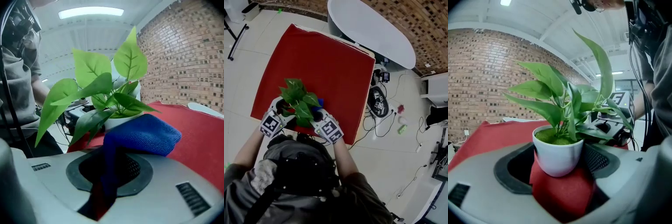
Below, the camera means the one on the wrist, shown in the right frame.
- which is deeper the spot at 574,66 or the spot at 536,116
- The spot at 574,66 is further away.
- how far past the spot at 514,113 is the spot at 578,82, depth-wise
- About 1.80m.
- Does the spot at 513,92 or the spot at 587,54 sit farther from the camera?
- The spot at 587,54 is more distant.
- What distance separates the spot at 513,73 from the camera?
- 1.16m from the camera.
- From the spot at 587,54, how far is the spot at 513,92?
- Around 2.90m, point to point.
